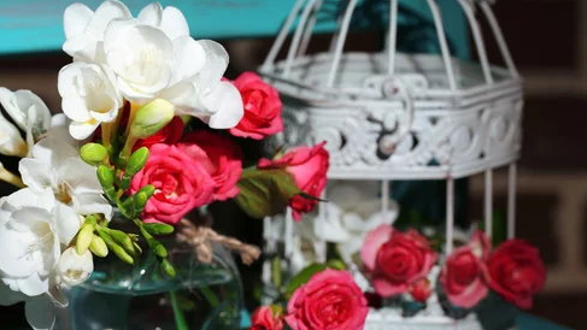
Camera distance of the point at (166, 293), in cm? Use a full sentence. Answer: The point at (166, 293) appears at a camera distance of 96.5 cm.
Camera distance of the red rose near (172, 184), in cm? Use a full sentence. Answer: The red rose near (172, 184) appears at a camera distance of 89.4 cm.
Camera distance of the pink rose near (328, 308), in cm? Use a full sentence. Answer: The pink rose near (328, 308) appears at a camera distance of 95.4 cm.
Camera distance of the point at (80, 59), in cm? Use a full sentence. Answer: The point at (80, 59) appears at a camera distance of 88.4 cm.
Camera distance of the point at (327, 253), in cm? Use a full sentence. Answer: The point at (327, 253) appears at a camera distance of 105.9 cm.
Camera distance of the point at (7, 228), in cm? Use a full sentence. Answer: The point at (7, 228) appears at a camera distance of 86.0 cm.
